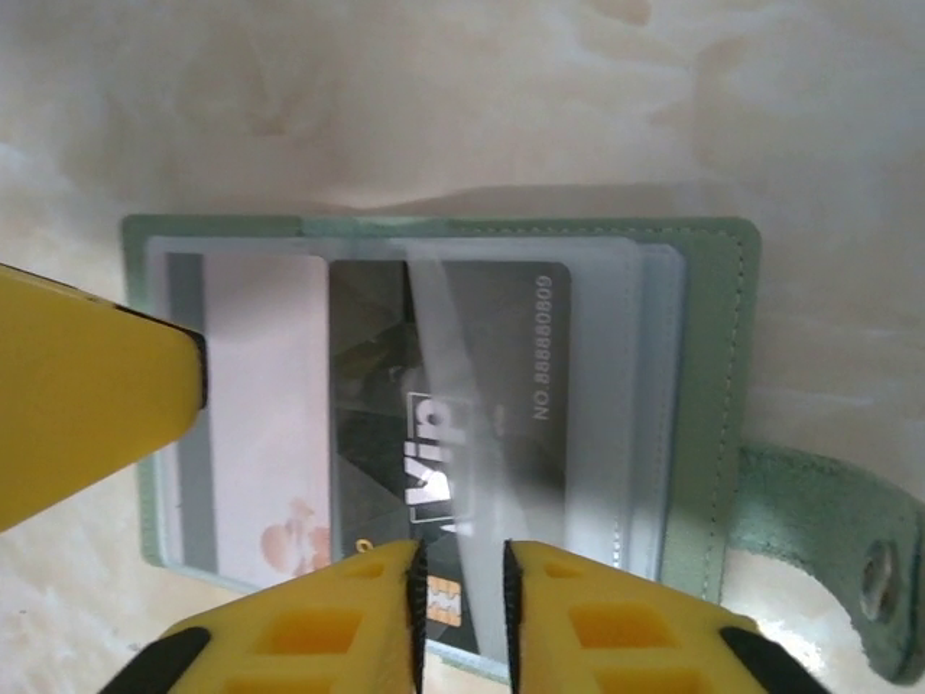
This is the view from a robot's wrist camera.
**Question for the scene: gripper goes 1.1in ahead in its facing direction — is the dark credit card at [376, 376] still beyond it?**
yes

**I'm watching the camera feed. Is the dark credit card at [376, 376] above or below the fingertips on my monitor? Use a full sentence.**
The dark credit card at [376, 376] appears above the fingertips in the photo.

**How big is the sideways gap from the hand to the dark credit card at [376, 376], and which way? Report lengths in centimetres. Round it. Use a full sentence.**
The sideways correction needed to align the end effector with the dark credit card at [376, 376] is 2cm to the left.

